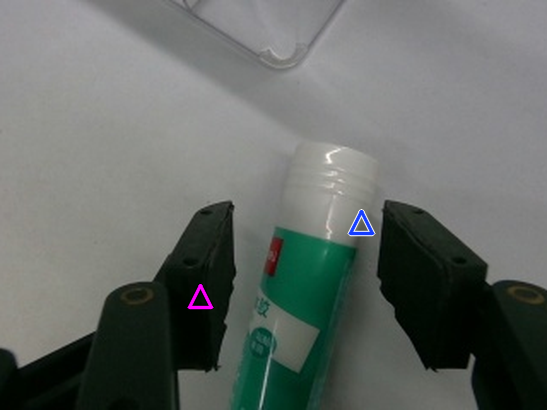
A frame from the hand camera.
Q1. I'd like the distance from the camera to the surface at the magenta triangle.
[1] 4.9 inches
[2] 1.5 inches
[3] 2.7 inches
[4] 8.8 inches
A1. [3] 2.7 inches

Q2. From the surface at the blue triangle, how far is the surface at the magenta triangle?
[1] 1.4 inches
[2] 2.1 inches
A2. [2] 2.1 inches

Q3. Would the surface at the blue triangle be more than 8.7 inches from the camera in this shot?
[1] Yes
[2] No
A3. [2] No

